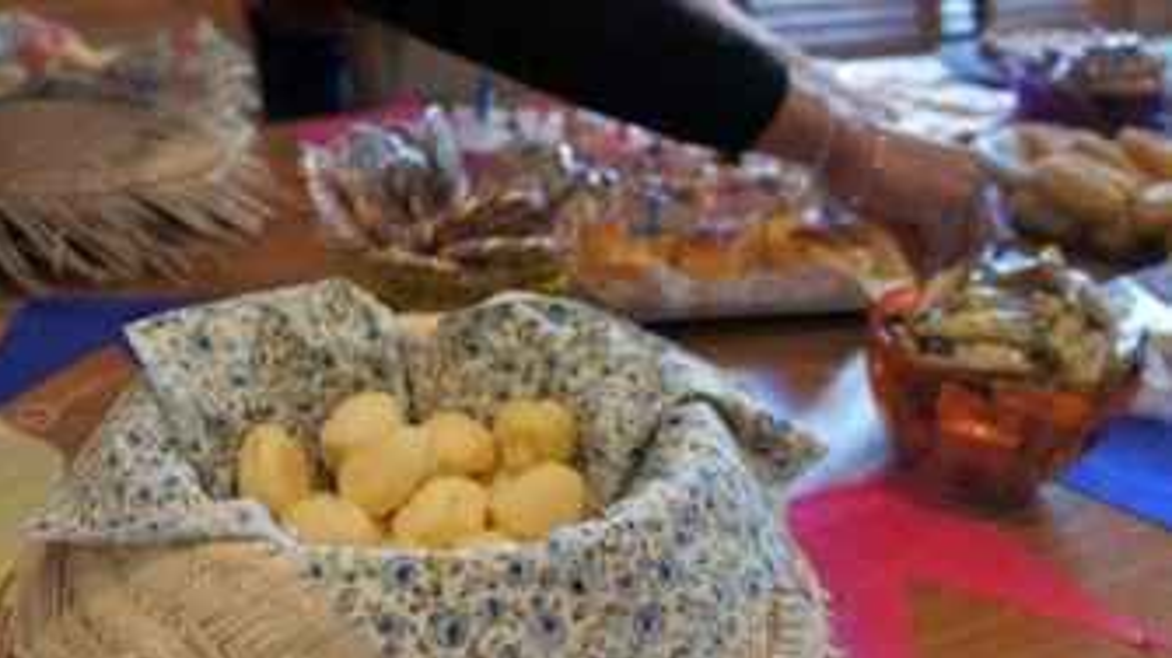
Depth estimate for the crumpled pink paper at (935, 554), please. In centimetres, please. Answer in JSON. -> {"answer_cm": 127.7}
